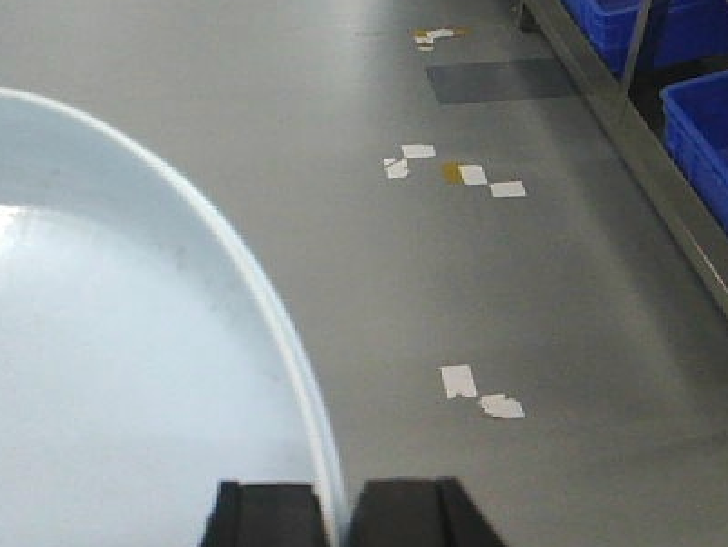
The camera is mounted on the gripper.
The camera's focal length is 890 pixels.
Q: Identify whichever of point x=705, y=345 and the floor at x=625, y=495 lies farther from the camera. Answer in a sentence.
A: Depth comparison of point x=705, y=345 and the floor at x=625, y=495: the farther is point x=705, y=345.
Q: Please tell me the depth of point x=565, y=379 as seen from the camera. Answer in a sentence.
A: Seen from the camera, point x=565, y=379 lies at a depth of 4.7 ft.
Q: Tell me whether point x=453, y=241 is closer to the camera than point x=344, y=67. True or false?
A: True.
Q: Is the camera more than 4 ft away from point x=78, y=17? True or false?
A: True.
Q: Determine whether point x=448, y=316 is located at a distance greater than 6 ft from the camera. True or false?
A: False.
